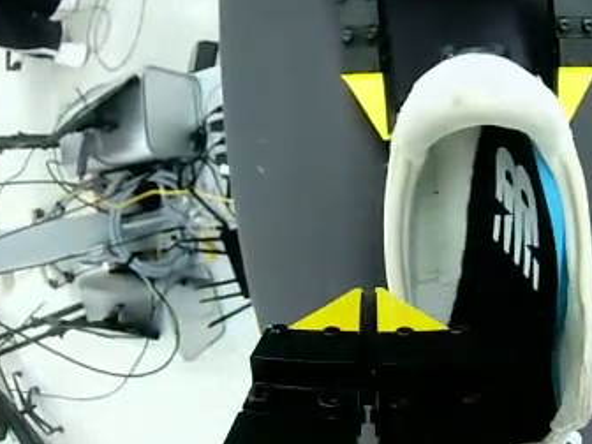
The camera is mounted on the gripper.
The z-distance from the camera to the spot at 284,44 is 21.4 centimeters.
In the real scene, the spot at 284,44 and the black insole seen at 510,256 are separated by 17.7 centimeters, point to point.
Comparing how far the black insole seen at 510,256 and the spot at 557,162 are from the camera, the farther is the black insole seen at 510,256.
